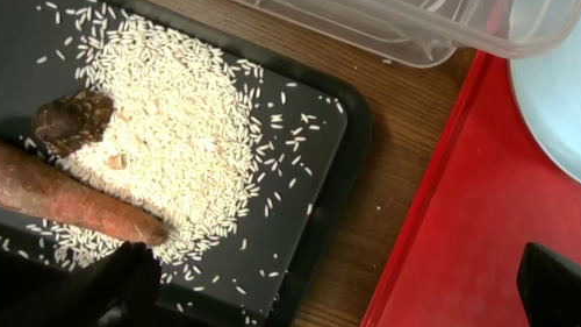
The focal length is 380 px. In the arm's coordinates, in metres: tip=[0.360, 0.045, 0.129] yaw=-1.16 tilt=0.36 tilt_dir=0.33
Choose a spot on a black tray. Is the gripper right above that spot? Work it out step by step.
Black tray: at (304, 256)
Where the gripper would land: (330, 163)
Error right in the image ≈ -0.016 m
Error up in the image ≈ -0.059 m
Image right, in the arm's axes = (cos(yaw), sin(yaw)) = (cos(-1.16), sin(-1.16)) = (0.399, -0.917)
Image up, in the arm's axes = (-sin(yaw), cos(yaw)) = (0.917, 0.399)
Move = error right × image right + error up × image up = -0.016 × (0.399, -0.917) + (-0.059) × (0.917, 0.399) = (-0.060, -0.009) m
New position = tip + move = (0.360, 0.045) + (-0.060, -0.009) = (0.300, 0.036) m
Distance to move = √((-0.060)² + (-0.009)²) = 0.061 m
Lined up (within 0.02 m)? 0.061 ≥ 0.02, so no
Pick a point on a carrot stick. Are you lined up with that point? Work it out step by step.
Carrot stick: at (59, 198)
Where the gripper would land: (330, 163)
Error right in the image ≈ -0.149 m
Error up in the image ≈ -0.017 m
Image right, in the arm's axes = (cos(yaw), sin(yaw)) = (cos(-1.16), sin(-1.16)) = (0.399, -0.917)
Image up, in the arm's axes = (-sin(yaw), cos(yaw)) = (0.917, 0.399)
Move = error right × image right + error up × image up = -0.149 × (0.399, -0.917) + (-0.017) × (0.917, 0.399) = (-0.075, 0.130) m
New position = tip + move = (0.360, 0.045) + (-0.075, 0.130) = (0.285, 0.175) m
Distance to move = √((-0.075)² + 0.130²) = 0.150 m
Lined up (within 0.02 m)? 0.150 ≥ 0.02, so no
